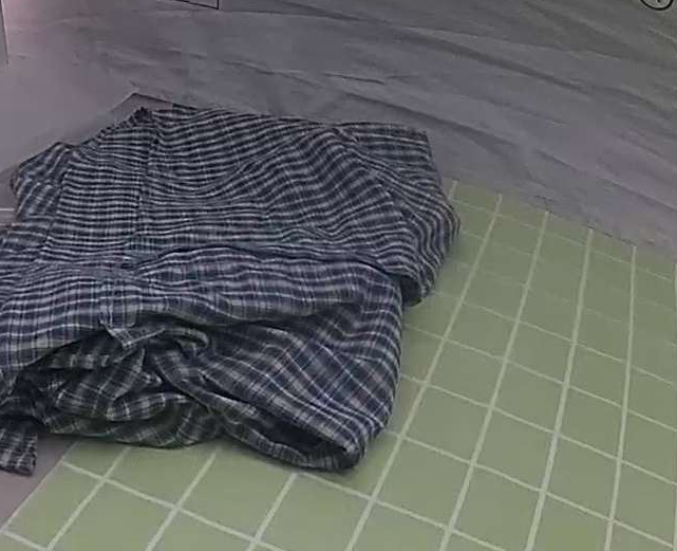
From where the picture was taken, the spot at pixel [115, 152] is about 55.0 cm away.
The spot at pixel [93, 275] sits 37.0 cm from the camera.
From where the picture was taken, the spot at pixel [414, 111] is about 68.8 cm away.
